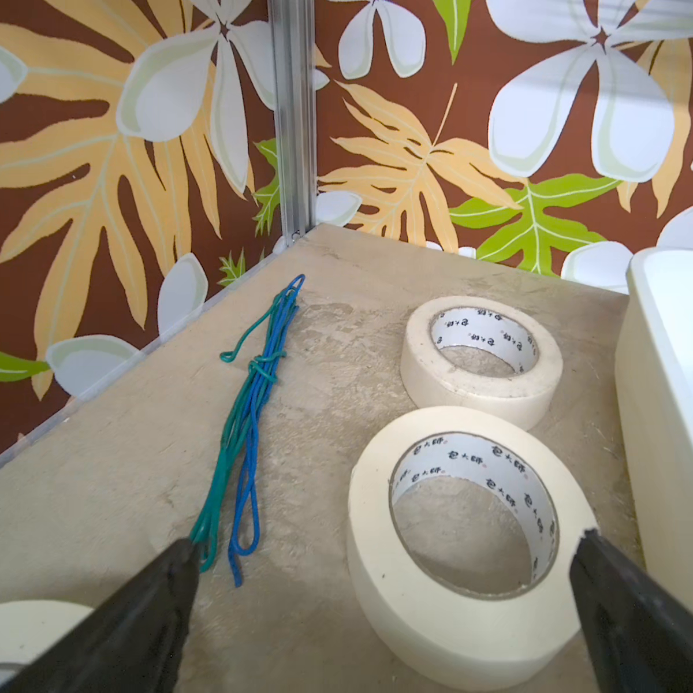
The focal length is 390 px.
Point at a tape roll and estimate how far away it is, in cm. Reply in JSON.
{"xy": [453, 321], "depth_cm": 32.0}
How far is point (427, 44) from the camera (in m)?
0.416
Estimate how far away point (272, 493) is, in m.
0.216
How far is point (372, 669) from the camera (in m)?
0.161
